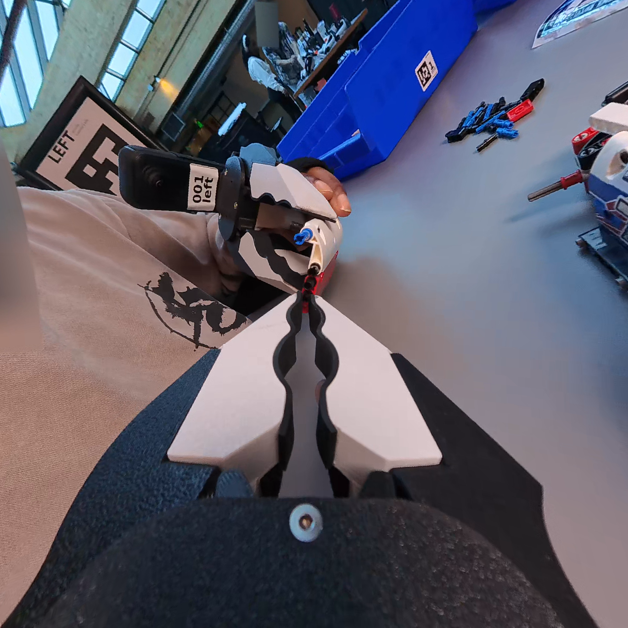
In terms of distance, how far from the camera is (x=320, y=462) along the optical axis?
183 millimetres

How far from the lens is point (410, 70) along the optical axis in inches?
15.46

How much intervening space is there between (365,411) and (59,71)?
634.8 centimetres

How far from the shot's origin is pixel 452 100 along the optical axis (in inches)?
14.51

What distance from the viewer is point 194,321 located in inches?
12.84

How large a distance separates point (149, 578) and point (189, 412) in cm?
3.5

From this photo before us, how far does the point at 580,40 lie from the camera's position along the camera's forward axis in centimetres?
25.7

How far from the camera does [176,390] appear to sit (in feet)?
0.26

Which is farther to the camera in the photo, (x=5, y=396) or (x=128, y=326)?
(x=128, y=326)

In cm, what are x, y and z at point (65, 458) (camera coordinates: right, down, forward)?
(-16.6, 9.7, 18.4)

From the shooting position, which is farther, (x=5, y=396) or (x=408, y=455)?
(x=5, y=396)

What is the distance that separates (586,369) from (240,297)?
1.367ft

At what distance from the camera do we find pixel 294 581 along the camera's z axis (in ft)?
0.14

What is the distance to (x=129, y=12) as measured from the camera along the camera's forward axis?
3868 millimetres

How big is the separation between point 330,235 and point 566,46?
0.997 ft

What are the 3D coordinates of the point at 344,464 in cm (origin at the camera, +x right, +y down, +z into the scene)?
(0.8, 3.8, 7.1)

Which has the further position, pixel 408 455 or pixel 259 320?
pixel 259 320

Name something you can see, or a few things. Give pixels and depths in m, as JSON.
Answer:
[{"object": "blue pin", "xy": [301, 237], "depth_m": 0.148}, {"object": "small black pin", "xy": [309, 282], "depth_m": 0.157}, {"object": "panel", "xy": [327, 240], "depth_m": 0.164}]
